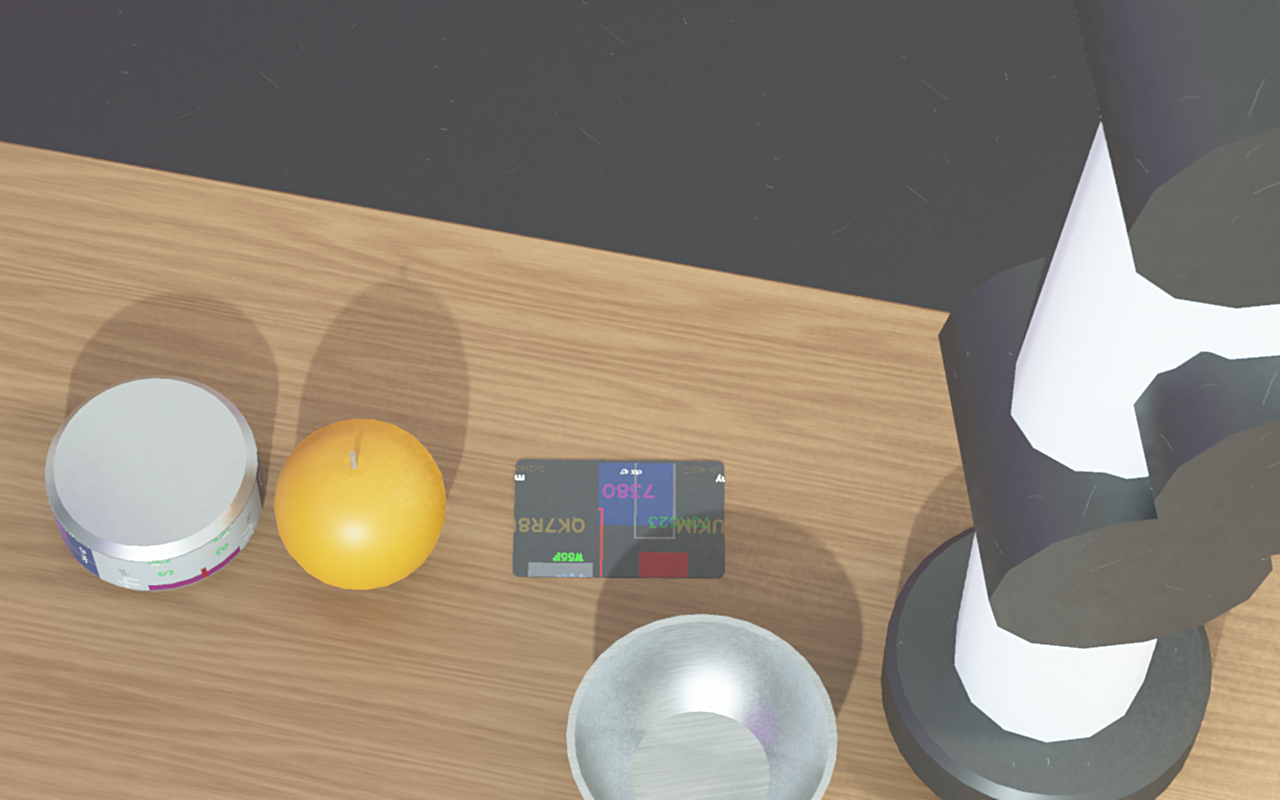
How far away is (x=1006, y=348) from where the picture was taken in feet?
3.584

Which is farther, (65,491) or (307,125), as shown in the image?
(307,125)

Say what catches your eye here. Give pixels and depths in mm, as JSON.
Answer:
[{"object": "can", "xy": [155, 482], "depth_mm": 1291}]

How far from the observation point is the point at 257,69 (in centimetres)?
224.3

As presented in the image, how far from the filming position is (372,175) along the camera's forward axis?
2199 millimetres

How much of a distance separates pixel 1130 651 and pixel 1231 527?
0.168 metres

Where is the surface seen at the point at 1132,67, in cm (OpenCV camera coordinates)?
(13.6, -9.2, 89.2)

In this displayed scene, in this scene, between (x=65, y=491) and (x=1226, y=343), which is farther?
(x=65, y=491)

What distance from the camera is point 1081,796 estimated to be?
1.225 metres

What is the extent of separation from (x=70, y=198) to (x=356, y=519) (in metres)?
0.238

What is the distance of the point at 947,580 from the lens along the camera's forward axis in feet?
4.166

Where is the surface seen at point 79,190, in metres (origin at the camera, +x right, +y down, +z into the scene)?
(-0.243, -0.091, 1.402)

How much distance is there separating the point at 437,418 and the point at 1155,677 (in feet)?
1.034

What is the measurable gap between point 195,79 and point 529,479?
3.210ft

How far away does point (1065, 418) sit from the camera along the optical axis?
1.045 m

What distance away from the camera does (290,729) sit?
1.276m

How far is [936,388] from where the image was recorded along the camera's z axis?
4.440 feet

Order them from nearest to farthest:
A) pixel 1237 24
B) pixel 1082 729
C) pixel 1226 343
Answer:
pixel 1237 24, pixel 1226 343, pixel 1082 729
